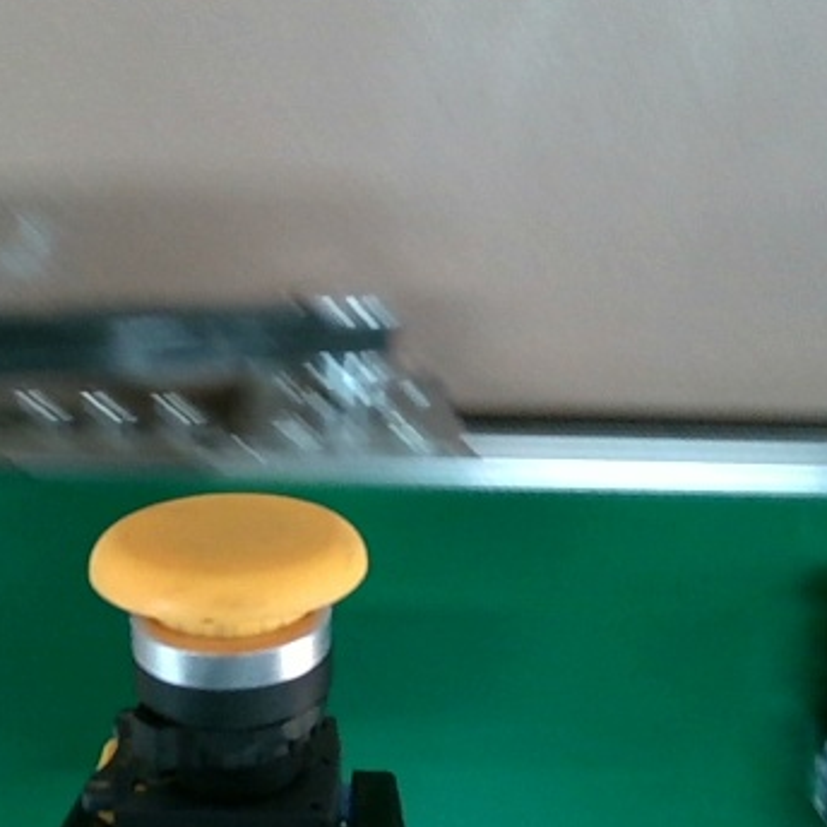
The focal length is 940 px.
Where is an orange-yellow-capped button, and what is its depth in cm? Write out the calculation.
Position in the image: (229, 566)
Edges: (90, 566), (366, 566)
Apparent size = 366 − 90 = 276 px
Physical size ≈ 3.7 cm
Depth = focal length × physical size / apparent size = 940 × 3.7 / 276 = 12.6 cm
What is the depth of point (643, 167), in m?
0.234
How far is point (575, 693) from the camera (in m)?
0.211
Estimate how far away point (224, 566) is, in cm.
12.0
